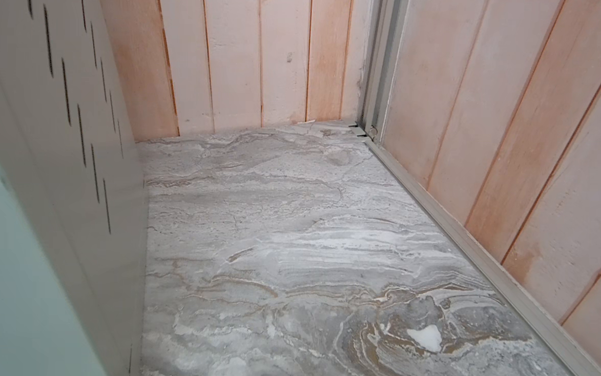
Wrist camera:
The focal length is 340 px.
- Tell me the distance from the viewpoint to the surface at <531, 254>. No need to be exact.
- 0.33 m
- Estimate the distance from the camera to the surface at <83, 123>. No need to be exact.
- 0.16 m
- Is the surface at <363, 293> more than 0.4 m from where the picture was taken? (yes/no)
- no
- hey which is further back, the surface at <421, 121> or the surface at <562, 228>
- the surface at <421, 121>
